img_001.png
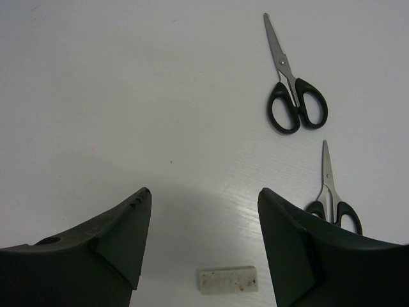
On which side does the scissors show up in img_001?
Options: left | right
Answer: right
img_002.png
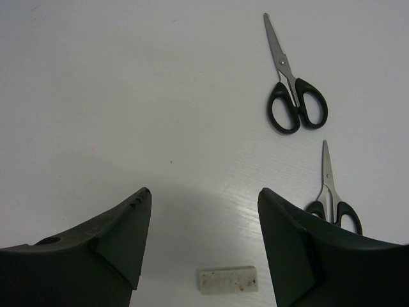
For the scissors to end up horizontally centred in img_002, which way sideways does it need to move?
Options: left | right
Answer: left
